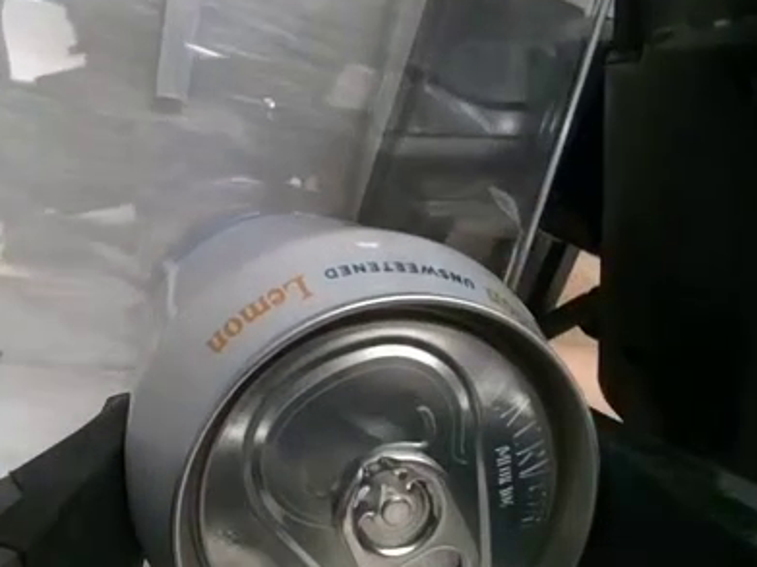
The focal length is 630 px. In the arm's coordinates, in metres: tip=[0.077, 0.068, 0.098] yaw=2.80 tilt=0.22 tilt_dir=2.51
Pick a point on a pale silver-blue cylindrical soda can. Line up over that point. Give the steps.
Pale silver-blue cylindrical soda can: pixel (353, 449)
Spot straight below the gripper: (348, 419)
Error right in the image ~ -0.008 m
Error up in the image ~ 0.012 m, ignoring height (the point only appears below the landing spot because of the viewpoint)
Image right, in the arm's axes = (cos(yaw), sin(yaw)) = (cos(2.80), sin(2.80)) = (-0.942, 0.335)
Image up, in the arm's axes = (-sin(yaw), cos(yaw)) = (-0.335, -0.942)
Move = error right * image right + error up * image up = -0.008 * (-0.942, 0.335) + 0.012 * (-0.335, -0.942) = (0.004, -0.014) m
New position = tip + move = (0.077, 0.068) + (0.004, -0.014) = (0.081, 0.054) m
Distance to move = sqrt(0.004**2 + (-0.014)**2) = 0.015 m
Lined up to begin with (within 0.02 m)? 0.015 < 0.02, so yes
